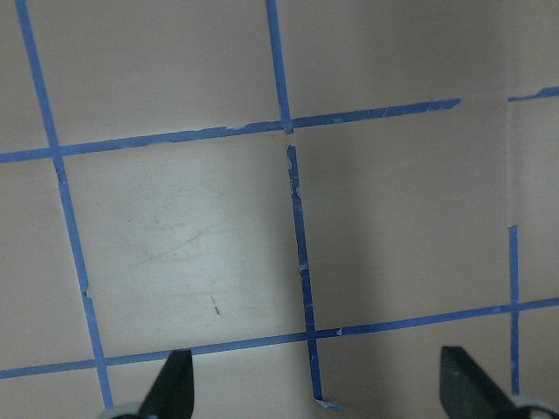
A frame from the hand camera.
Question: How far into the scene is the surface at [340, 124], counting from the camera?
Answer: 46.5 centimeters

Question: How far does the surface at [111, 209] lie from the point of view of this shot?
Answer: 48.1 centimeters

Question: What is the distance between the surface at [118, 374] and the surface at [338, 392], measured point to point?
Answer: 27.8 centimeters

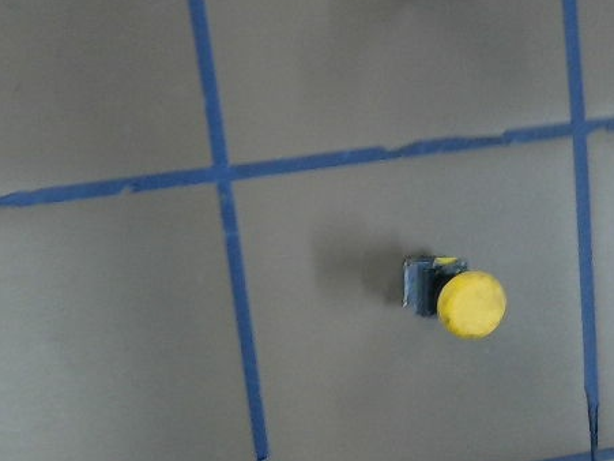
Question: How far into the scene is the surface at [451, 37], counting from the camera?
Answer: 41.6 centimeters

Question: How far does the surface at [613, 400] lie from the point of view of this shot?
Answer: 47.0 centimeters

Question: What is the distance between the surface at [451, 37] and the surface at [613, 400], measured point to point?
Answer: 28.3 centimeters

